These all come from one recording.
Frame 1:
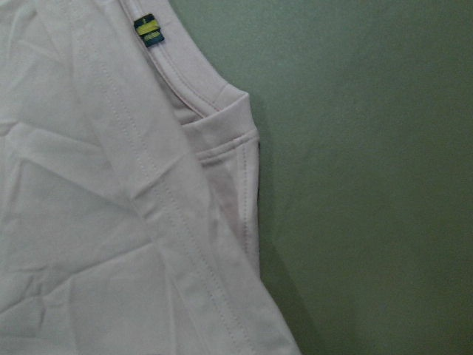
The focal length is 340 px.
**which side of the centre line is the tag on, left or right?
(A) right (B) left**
B

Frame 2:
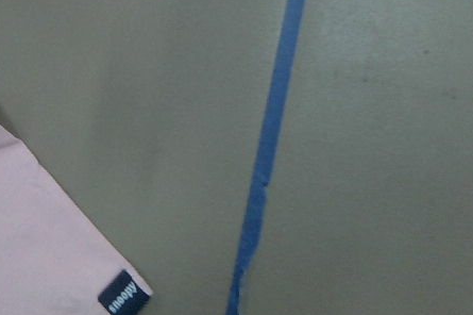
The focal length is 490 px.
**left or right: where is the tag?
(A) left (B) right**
A

